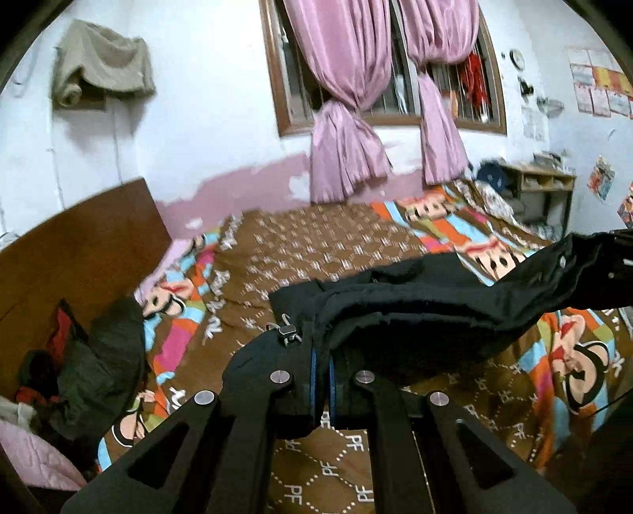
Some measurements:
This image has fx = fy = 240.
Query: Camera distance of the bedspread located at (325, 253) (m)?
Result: about 0.844 metres
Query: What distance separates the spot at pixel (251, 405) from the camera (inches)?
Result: about 2.4 inches
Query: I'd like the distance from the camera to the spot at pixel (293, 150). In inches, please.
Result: about 50.0 inches
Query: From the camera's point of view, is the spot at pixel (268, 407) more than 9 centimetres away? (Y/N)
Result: N
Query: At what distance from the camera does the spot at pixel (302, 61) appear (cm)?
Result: about 104.6 centimetres
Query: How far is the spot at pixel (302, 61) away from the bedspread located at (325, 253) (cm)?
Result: about 119.4 centimetres
